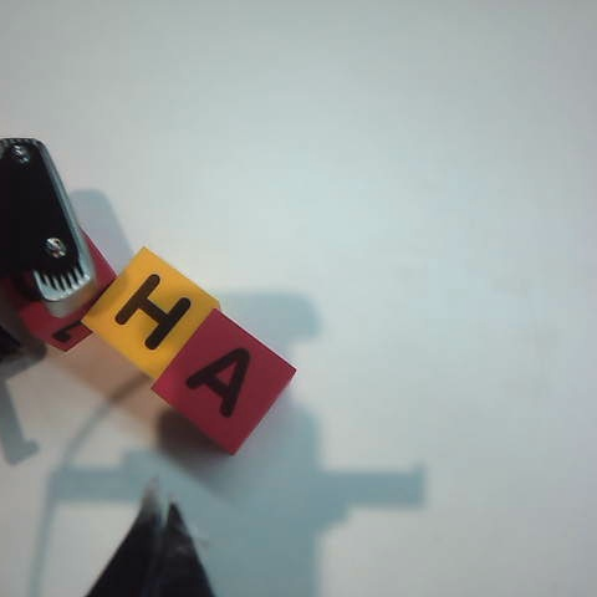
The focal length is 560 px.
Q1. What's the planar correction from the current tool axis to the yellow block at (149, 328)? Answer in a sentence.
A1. The sideways and vertical offset from the gripper's axis to the yellow block at (149, 328) is 27 mm left and 77 mm down.

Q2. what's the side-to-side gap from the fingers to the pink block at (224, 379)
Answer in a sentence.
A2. To line the gripper up with the pink block at (224, 379), it needs to move 10 mm right.

